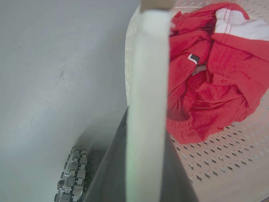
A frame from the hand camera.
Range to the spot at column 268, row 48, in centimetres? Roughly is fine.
About 16 cm from the camera.
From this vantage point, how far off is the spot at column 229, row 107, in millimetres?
Maybe 190 mm.
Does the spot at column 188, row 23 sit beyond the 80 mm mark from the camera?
Yes.
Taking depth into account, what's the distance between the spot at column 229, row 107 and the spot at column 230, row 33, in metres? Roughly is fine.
That's roughly 0.10 m.
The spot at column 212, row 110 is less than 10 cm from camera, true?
No.
